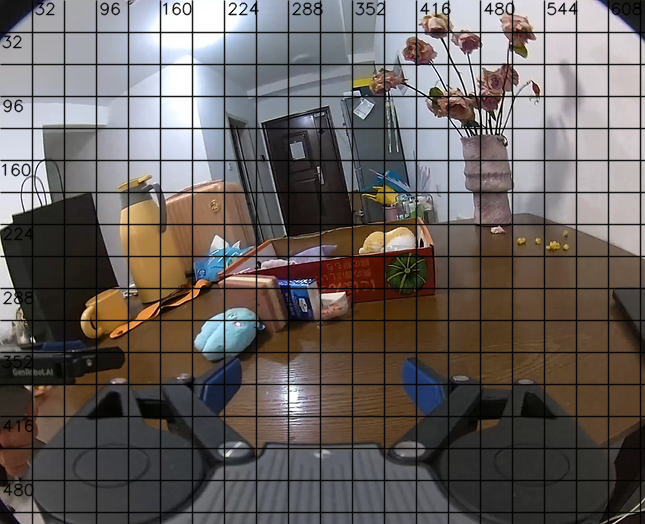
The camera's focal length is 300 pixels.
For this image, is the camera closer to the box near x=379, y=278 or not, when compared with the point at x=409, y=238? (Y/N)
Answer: Y.
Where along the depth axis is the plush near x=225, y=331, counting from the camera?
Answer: 0.351 m.
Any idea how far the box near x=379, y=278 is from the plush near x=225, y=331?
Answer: 0.212 m.
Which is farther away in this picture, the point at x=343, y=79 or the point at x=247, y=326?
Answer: The point at x=343, y=79.
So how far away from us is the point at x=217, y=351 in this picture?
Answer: 0.341 m.
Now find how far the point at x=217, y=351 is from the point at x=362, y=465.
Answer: 0.322 m.
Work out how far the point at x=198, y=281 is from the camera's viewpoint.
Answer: 0.683 m.
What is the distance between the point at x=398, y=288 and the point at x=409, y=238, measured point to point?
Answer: 0.157 m.
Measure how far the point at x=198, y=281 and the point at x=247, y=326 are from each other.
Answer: 0.388 m.
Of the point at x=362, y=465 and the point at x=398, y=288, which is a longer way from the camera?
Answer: The point at x=398, y=288.
